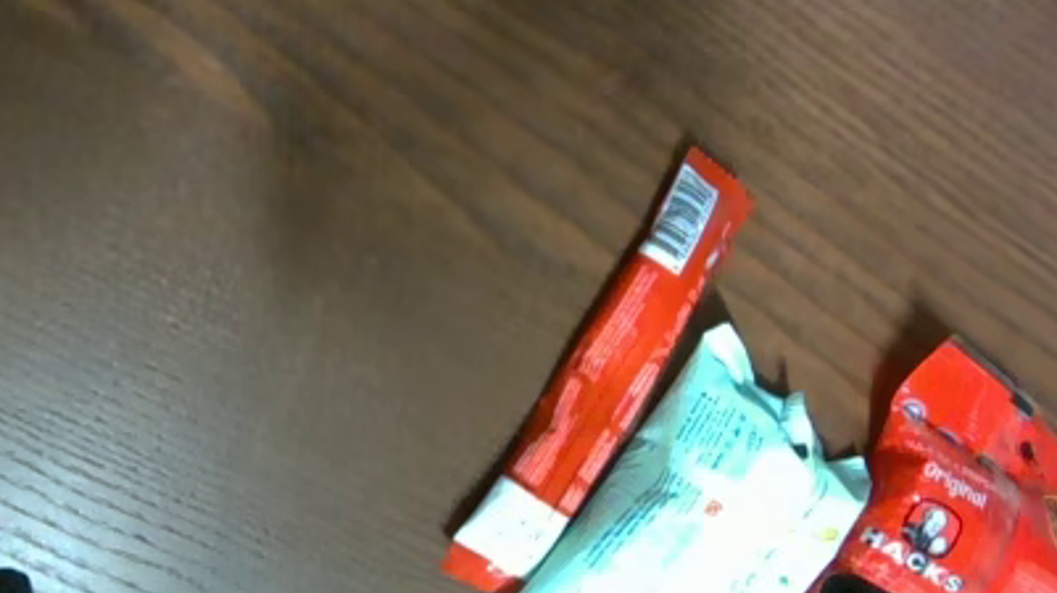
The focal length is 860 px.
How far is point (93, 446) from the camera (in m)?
0.25
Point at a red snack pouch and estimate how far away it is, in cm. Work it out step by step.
Position in the image: (581, 423)
Edges: (480, 587), (730, 175)
Size in the image = √((730 - 480)² + (587 - 175)²) = 482 px
Real size ≈ 15.4 cm
Depth = focal length × real size / size in the image = 860 × 15.4 / 482 = 27.5 cm
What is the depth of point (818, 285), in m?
0.29
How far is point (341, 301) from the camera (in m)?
0.26
